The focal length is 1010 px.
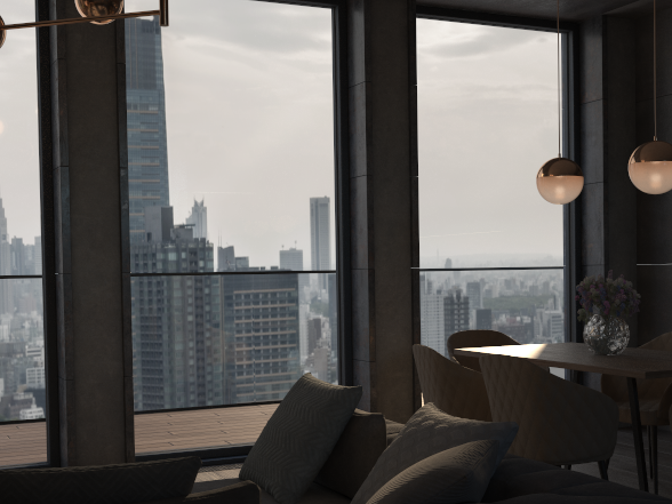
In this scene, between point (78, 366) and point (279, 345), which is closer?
point (78, 366)

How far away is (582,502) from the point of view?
254cm

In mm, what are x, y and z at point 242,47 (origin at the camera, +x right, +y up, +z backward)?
(-590, 1294, -6494)

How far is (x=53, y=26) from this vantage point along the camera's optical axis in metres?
5.82

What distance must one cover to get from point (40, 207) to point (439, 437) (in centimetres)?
362

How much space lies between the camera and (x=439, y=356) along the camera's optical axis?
4.60 m

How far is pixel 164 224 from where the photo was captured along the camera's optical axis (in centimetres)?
625

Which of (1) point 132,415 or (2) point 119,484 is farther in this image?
(1) point 132,415

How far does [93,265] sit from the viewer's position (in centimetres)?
580

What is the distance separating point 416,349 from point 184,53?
8.63 ft

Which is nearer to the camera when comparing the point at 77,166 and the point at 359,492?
the point at 359,492

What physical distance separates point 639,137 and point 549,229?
37.0 inches

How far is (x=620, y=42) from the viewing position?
24.4ft

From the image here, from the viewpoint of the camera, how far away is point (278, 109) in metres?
6.58

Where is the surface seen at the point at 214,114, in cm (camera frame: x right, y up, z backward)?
(-76, 86, -640)

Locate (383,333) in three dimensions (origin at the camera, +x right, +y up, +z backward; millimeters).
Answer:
(310, -531, -6561)

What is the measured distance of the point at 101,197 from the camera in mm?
5827

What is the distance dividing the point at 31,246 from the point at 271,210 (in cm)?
151

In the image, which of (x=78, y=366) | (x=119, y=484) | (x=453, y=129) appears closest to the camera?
(x=119, y=484)

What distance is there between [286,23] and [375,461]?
152 inches

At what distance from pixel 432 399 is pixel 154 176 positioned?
97.0 inches

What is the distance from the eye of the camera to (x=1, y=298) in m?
5.84

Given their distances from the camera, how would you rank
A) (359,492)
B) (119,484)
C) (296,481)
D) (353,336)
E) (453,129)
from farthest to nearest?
(453,129)
(353,336)
(296,481)
(359,492)
(119,484)
